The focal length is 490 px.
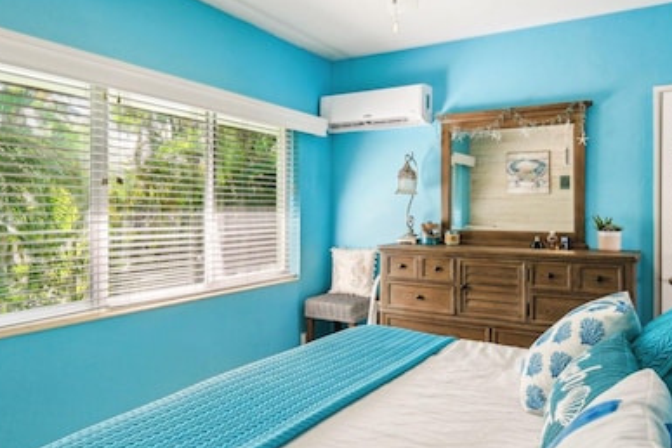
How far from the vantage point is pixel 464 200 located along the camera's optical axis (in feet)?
12.0

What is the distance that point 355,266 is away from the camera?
3993mm

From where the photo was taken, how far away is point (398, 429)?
1360mm

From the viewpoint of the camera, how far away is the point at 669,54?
2.96 metres

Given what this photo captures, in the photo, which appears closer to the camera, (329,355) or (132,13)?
(329,355)

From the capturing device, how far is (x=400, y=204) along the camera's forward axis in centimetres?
395

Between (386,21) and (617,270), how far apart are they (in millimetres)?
2171

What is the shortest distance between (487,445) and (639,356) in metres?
0.49

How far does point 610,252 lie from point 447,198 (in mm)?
1212

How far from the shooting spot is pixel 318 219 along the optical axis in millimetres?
4163

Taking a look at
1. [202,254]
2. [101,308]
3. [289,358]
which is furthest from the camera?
[202,254]

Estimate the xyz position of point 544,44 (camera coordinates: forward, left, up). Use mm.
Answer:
(3346, -1453, 1245)

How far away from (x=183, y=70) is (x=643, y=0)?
9.30 ft

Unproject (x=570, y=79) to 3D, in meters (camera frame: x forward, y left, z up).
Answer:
(3.27, -1.60, 0.98)

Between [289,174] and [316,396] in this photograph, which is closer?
[316,396]

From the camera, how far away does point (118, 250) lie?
2749mm

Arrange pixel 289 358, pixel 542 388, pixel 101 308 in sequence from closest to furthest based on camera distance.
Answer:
pixel 542 388
pixel 289 358
pixel 101 308

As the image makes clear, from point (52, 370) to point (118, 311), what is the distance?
407 mm

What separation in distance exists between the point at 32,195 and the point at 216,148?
119 cm

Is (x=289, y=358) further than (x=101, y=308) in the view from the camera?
No

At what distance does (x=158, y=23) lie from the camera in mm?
2870

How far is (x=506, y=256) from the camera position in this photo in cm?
303

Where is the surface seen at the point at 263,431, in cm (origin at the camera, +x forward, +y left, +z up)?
(135, 19, -56)
